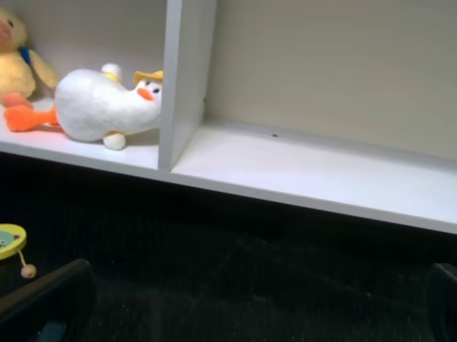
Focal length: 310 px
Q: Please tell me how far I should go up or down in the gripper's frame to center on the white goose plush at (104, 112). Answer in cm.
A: down: 2.0 cm
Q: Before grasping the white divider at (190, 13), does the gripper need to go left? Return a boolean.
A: true
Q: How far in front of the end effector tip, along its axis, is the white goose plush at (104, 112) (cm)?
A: around 23.0 cm
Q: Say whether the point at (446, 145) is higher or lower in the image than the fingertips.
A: higher
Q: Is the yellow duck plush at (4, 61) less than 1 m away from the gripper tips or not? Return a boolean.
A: true
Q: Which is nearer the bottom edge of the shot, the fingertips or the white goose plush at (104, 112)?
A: the fingertips
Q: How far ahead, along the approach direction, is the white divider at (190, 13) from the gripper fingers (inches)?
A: around 9.6 in
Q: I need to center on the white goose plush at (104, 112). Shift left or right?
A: left
